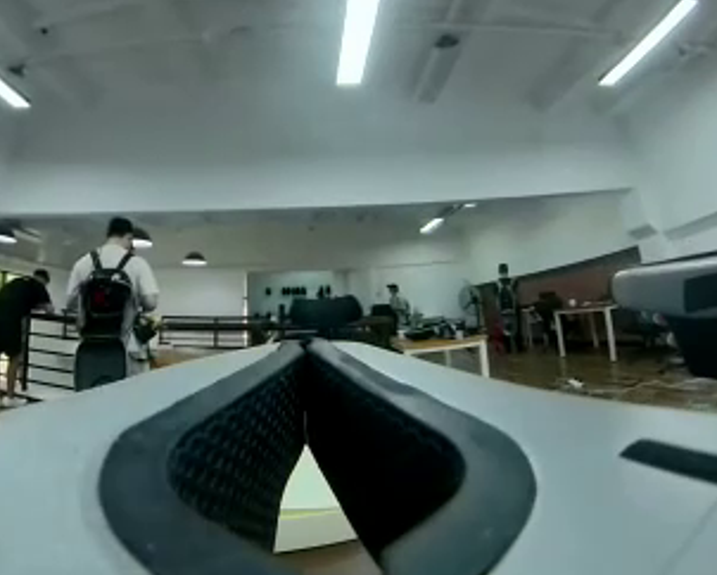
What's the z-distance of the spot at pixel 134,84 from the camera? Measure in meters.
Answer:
3.222m
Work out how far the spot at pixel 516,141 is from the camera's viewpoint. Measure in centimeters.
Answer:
395.5cm
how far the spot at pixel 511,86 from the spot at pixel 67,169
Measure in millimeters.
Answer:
5510mm
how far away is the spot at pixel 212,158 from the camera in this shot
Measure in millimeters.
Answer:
3439mm
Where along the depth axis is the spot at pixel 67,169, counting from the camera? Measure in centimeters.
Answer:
318.0cm
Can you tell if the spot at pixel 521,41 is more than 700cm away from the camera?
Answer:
no
